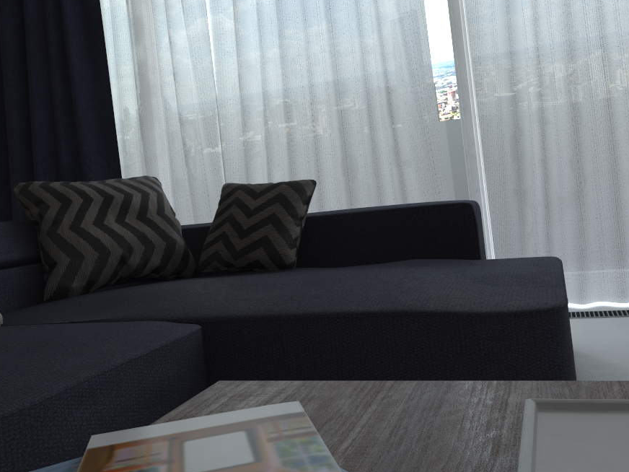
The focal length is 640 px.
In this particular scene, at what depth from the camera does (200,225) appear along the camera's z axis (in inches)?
103

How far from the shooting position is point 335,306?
61.3 inches

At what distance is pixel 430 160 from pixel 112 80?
5.97ft

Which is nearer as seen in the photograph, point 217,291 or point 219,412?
point 219,412

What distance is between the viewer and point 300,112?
3087 millimetres

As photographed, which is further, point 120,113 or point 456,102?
point 120,113

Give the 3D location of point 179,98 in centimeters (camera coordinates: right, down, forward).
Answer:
(-70, -71, 325)

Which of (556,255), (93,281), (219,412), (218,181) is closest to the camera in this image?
(219,412)

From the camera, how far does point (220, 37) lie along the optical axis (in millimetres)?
3179

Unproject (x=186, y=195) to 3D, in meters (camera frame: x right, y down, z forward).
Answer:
(-0.68, -0.21, 3.37)

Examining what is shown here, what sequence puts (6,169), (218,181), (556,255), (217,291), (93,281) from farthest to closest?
(6,169), (218,181), (556,255), (93,281), (217,291)

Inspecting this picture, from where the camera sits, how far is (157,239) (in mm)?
2409

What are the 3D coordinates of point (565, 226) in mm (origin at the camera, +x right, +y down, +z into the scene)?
(1057, -39, 2695)

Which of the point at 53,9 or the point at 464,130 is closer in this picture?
the point at 464,130

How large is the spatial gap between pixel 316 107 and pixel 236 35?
1.78 ft

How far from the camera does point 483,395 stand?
71cm

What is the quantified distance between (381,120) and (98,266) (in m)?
1.44

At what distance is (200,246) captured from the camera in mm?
2590

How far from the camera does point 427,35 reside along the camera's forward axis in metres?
2.82

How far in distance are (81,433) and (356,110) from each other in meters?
2.16

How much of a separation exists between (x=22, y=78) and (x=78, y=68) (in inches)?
16.3

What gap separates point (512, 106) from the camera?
8.68ft

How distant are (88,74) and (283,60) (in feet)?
3.78
